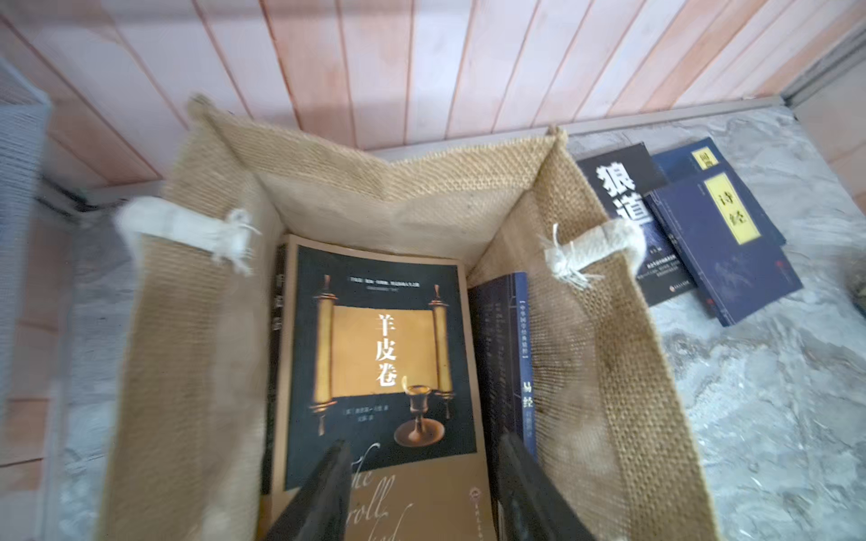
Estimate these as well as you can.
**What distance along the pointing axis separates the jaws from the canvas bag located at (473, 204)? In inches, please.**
Around 4.7 in forward.

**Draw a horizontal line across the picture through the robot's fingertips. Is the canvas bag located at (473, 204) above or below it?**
In the picture, the canvas bag located at (473, 204) is above the robot's fingertips.

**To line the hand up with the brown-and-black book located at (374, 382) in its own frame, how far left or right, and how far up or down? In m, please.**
The gripper should go 0.034 m to the left and 0.064 m down.

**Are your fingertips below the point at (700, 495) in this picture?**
No.

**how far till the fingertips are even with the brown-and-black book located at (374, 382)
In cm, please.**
About 9.0 cm along the axis.

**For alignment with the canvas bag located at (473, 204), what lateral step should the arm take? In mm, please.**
Looks like 29 mm to the right.

